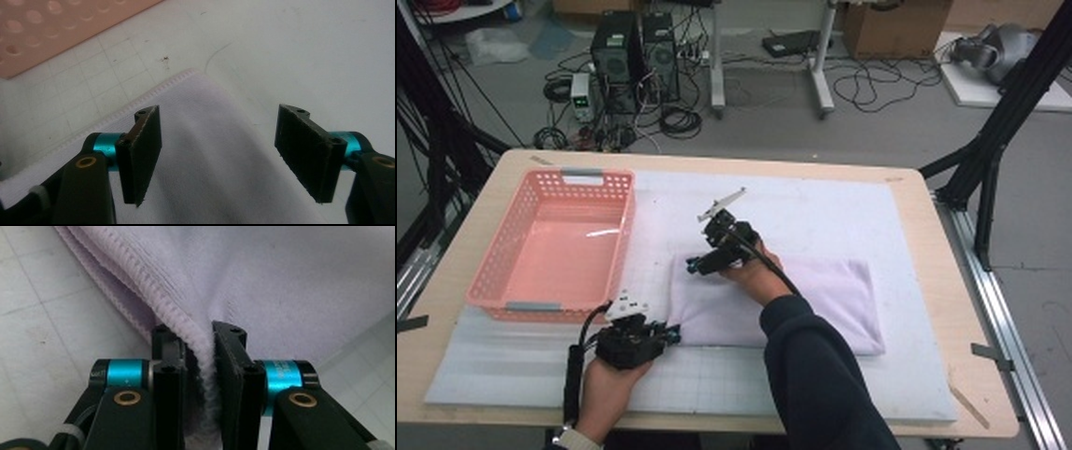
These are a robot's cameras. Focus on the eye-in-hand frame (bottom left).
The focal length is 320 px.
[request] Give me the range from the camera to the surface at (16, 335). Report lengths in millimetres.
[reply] I'd say 100 mm.
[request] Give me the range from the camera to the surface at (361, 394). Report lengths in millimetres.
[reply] I'd say 146 mm.
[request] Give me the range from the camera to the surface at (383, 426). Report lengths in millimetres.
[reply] I'd say 140 mm.
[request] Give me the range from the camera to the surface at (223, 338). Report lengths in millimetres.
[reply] I'd say 87 mm.
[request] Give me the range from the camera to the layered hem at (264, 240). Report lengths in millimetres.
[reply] I'd say 169 mm.
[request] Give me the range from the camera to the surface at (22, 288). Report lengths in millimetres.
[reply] I'd say 109 mm.
